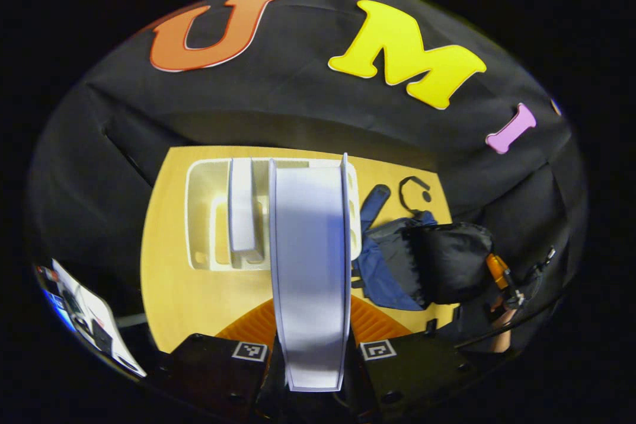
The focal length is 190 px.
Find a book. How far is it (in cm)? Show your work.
Location: (309, 267)
Edge pixels: (272, 277), (350, 275)
Apparent size = √((350 − 272)² + (277 − 275)²) = 78 px
Actual size ≈ 4.2 cm
Distance from the camera = focal length × actual size ÷ apparent size = 190 × 4.2 ÷ 78 = 10.2 cm
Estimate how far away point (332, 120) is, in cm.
45.4
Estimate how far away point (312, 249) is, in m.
0.098
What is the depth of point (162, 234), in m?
0.379
